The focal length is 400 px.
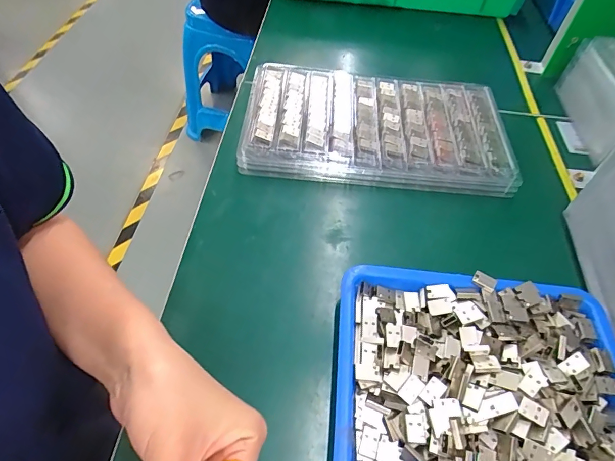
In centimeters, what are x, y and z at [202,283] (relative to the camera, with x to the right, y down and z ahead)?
(-9.2, 4.6, 35.2)

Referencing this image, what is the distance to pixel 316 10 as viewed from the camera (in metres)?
0.723

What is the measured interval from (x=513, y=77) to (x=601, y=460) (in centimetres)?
51.8

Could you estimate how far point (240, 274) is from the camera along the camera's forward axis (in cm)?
36.4

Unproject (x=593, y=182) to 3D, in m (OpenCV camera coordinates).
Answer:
(0.271, -0.046, 0.382)

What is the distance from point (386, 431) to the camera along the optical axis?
0.923 ft

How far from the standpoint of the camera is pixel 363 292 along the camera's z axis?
33.7 cm

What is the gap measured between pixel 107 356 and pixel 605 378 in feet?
1.121

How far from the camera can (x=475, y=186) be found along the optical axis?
1.397 ft

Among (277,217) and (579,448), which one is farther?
(277,217)

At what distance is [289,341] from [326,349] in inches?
1.22

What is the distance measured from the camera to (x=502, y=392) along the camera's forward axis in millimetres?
281

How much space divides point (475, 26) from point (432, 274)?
0.513 m

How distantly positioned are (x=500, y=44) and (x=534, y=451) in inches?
21.96

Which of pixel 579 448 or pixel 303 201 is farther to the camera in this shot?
pixel 303 201

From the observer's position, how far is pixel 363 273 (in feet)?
1.117

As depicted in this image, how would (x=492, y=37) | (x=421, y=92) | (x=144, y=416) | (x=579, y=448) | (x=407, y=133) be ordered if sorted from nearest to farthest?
(x=144, y=416), (x=579, y=448), (x=407, y=133), (x=421, y=92), (x=492, y=37)

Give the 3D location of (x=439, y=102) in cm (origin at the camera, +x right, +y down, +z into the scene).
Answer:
(15.7, -15.2, 47.9)

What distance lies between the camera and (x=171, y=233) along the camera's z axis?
53.93 inches

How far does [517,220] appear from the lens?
433 millimetres

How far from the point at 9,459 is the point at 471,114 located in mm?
505

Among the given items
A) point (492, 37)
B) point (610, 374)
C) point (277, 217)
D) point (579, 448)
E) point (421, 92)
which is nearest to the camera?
point (579, 448)

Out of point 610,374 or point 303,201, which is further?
point 303,201
